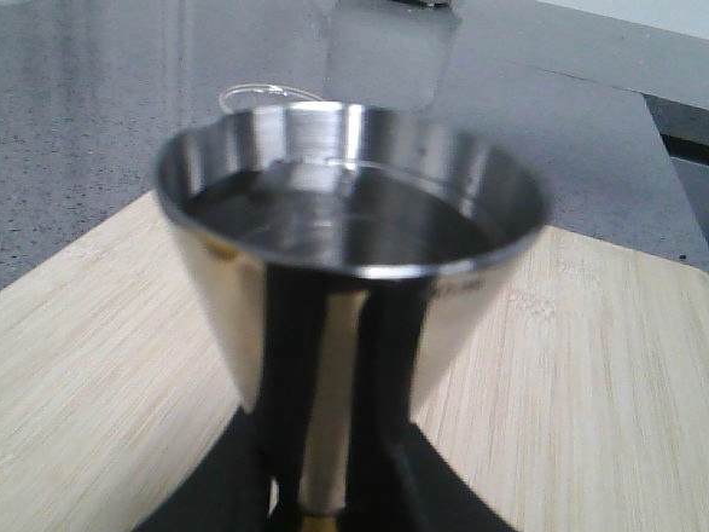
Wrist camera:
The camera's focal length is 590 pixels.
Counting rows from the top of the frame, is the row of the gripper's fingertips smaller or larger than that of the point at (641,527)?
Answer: The row number is smaller for the gripper's fingertips.
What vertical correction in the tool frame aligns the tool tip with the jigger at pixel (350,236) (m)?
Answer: For the arm to point straight at the jigger at pixel (350,236), its up/down shift in the gripper's own frame is 0.04 meters up.
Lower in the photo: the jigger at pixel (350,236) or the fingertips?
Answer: In the photo, the fingertips appear lower than the jigger at pixel (350,236).
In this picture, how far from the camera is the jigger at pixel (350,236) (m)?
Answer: The estimated depth of the jigger at pixel (350,236) from the camera is 0.10 meters.
